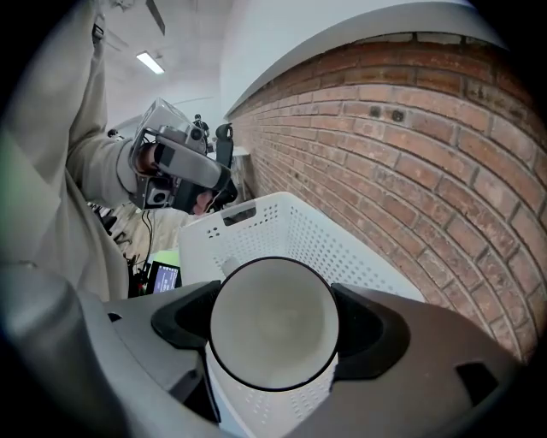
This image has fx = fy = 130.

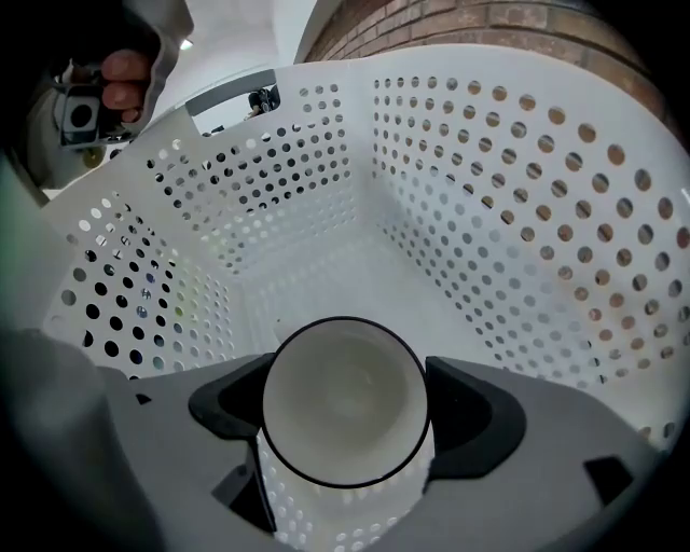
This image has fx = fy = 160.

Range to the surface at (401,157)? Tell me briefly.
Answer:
That's 12.5 cm.
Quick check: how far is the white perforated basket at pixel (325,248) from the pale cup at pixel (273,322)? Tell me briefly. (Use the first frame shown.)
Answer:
I get 19.1 cm.
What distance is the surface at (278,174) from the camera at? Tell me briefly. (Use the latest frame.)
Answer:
Its depth is about 13.8 cm.
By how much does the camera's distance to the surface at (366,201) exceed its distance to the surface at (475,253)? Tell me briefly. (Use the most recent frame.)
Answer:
The surface at (366,201) is farther by 9.9 cm.
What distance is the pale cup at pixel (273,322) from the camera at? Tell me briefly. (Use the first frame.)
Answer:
Roughly 8.7 cm from the viewpoint.
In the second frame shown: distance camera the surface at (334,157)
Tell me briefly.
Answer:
Estimated at 14.8 cm.
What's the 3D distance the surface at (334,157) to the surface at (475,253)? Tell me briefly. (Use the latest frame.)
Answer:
Just about 16.0 cm.
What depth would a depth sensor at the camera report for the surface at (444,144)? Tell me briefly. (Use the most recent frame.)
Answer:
It's about 8.3 cm away.
